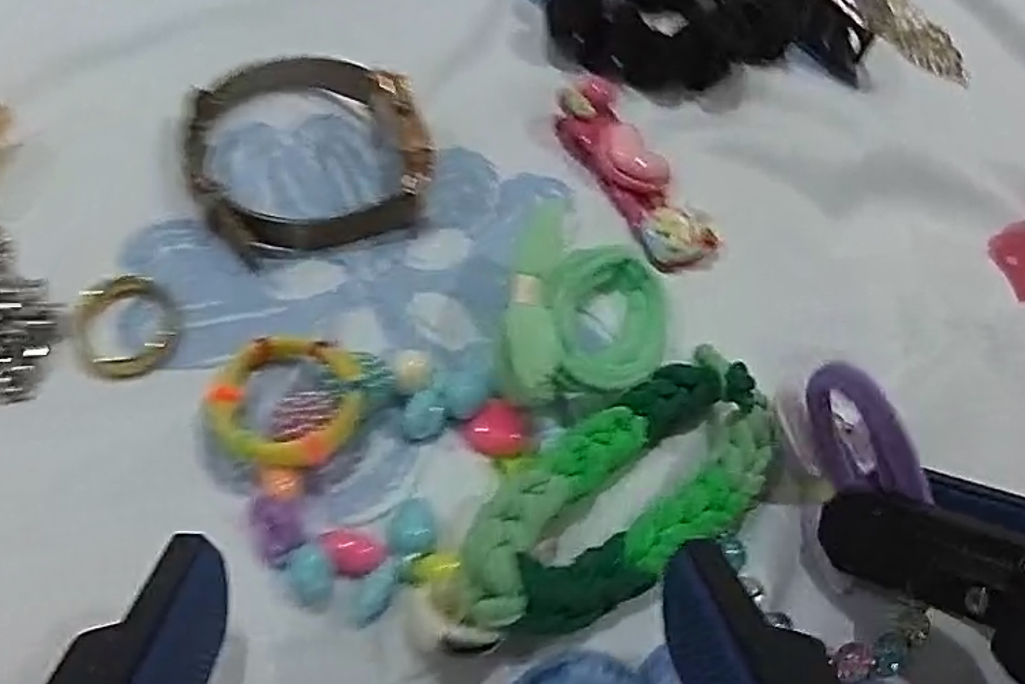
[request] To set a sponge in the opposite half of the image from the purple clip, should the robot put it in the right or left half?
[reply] left
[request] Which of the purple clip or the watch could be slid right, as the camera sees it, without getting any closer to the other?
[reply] the purple clip
